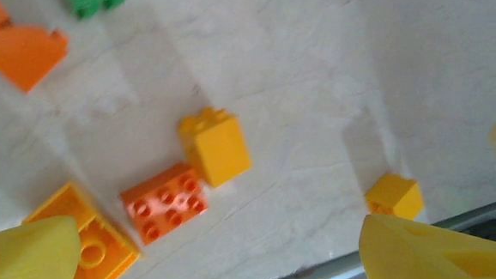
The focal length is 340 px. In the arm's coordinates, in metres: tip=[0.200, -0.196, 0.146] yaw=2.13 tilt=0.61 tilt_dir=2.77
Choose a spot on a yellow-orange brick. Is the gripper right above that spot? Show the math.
Yellow-orange brick: at (93, 251)
Where the gripper would land: (111, 143)
Error right in the image ≈ -0.019 m
Error up in the image ≈ -0.048 m
Image right, in the arm's axes = (cos(yaw), sin(yaw)) = (cos(2.13), sin(2.13)) = (-0.531, 0.848)
Image up, in the arm's axes = (-sin(yaw), cos(yaw)) = (-0.848, -0.531)
Move = error right × image right + error up × image up = -0.019 × (-0.531, 0.848) + (-0.048) × (-0.848, -0.531) = (0.051, 0.009) m
Target = tip + move = (0.200, -0.196) + (0.051, 0.009) = (0.251, -0.187) m
Length of the move = √(0.051² + 0.009²) = 0.052 m
Lined up (within 0.02 m)? 0.052 ≥ 0.02, so no
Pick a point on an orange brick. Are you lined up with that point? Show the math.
Orange brick: at (166, 203)
Where the gripper would land: (111, 143)
Error right in the image ≈ 0.026 m
Error up in the image ≈ -0.036 m
Image right, in the arm's axes = (cos(yaw), sin(yaw)) = (cos(2.13), sin(2.13)) = (-0.531, 0.848)
Image up, in the arm's axes = (-sin(yaw), cos(yaw)) = (-0.848, -0.531)
Move = error right × image right + error up × image up = 0.026 × (-0.531, 0.848) + (-0.036) × (-0.848, -0.531) = (0.017, 0.041) m
Target = tip + move = (0.200, -0.196) + (0.017, 0.041) = (0.217, -0.155) m
Length of the move = √(0.017² + 0.041²) = 0.044 m
Lined up (within 0.02 m)? 0.044 ≥ 0.02, so no
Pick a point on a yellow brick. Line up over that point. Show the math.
Yellow brick: at (214, 148)
Where the gripper would land: (111, 143)
Error right in the image ≈ 0.055 m
Error up in the image ≈ -0.003 m
Image right, in the arm's axes = (cos(yaw), sin(yaw)) = (cos(2.13), sin(2.13)) = (-0.531, 0.848)
Image up, in the arm's axes = (-sin(yaw), cos(yaw)) = (-0.848, -0.531)
Move = error right × image right + error up × image up = 0.055 × (-0.531, 0.848) + (-0.003) × (-0.848, -0.531) = (-0.027, 0.048) m
Target = tip + move = (0.200, -0.196) + (-0.027, 0.048) = (0.173, -0.148) m
Length of the move = √((-0.027)² + 0.048²) = 0.055 m
Lined up before the move (within 0.02 m)? 0.055 ≥ 0.02, so no
